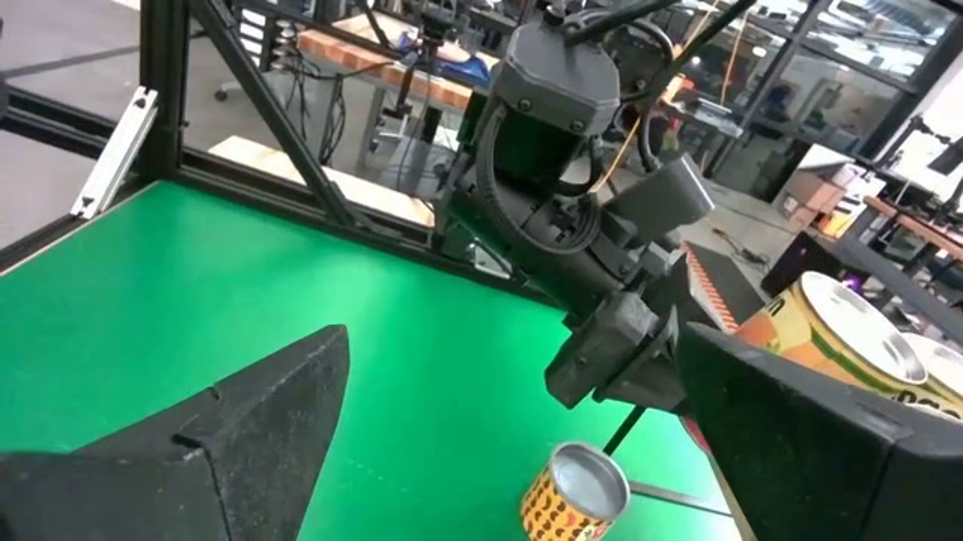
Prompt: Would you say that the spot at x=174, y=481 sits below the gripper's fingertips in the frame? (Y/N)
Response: Y

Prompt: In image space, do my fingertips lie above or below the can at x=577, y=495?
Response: above

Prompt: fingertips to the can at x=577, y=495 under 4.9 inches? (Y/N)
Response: N

